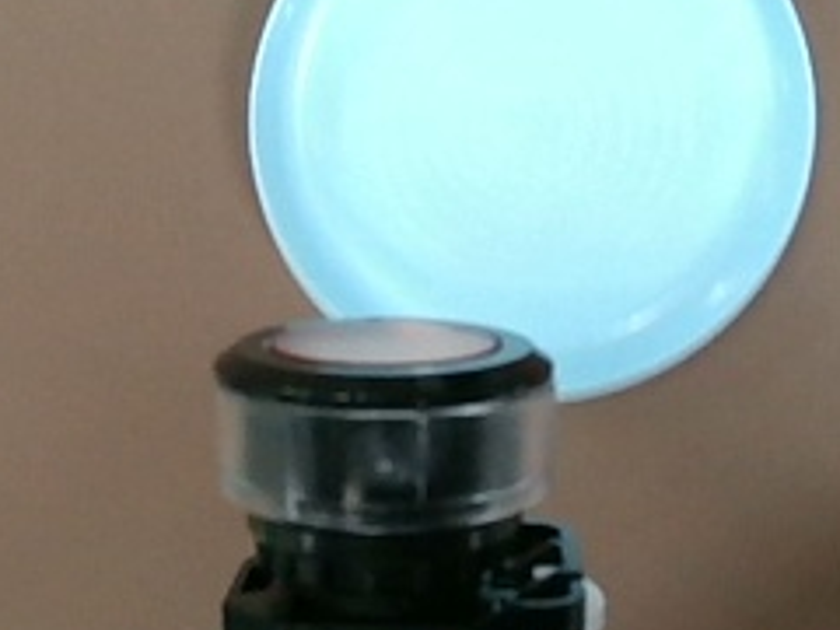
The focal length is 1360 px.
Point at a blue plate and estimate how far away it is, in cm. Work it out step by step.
Position in the image: (533, 99)
Edges: (271, 10), (804, 195)
Span in the image = √((804 − 271)² + (195 − 10)²) = 564 px
Actual span ≈ 18.5 cm
Distance from the camera = focal length × actual span / span in the image = 1360 × 18.5 / 564 = 44.6 cm
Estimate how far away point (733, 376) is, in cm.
48.8
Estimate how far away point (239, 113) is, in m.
0.464
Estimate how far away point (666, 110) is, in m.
0.456
